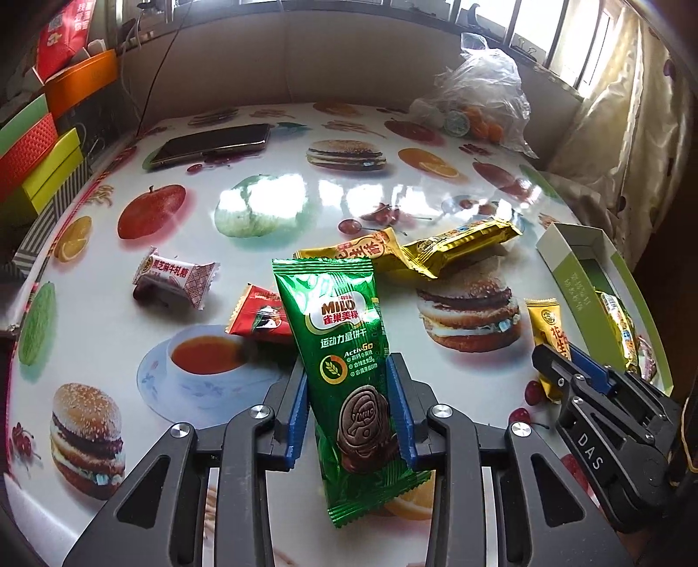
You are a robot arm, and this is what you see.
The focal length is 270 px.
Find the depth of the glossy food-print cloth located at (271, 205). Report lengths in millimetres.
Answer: 219 mm
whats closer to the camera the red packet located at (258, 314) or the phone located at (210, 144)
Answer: the red packet
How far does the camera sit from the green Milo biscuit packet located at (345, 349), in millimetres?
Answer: 110 mm
